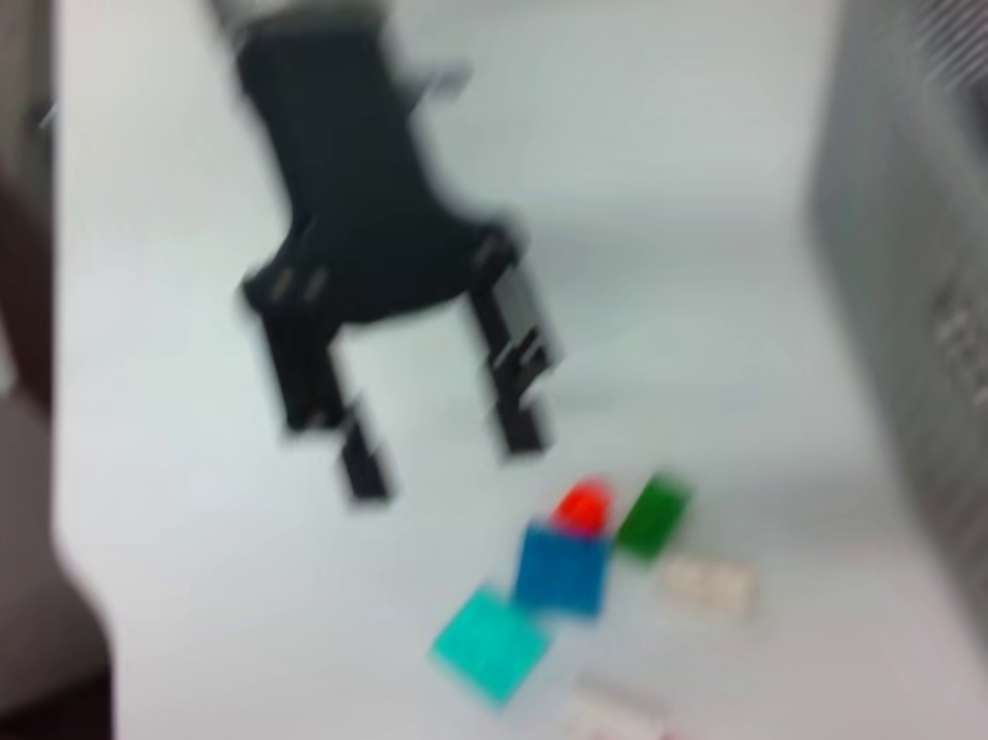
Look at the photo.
A grasp on the small red block at (582, 507) requires a jaw opening of about 18 mm.
The distance from the camera to the small red block at (582, 507) is 395 mm.
The blue block at (562, 567) sits 384 mm from the camera.
The blue block at (562, 567) and the small red block at (582, 507) are 24 mm apart.
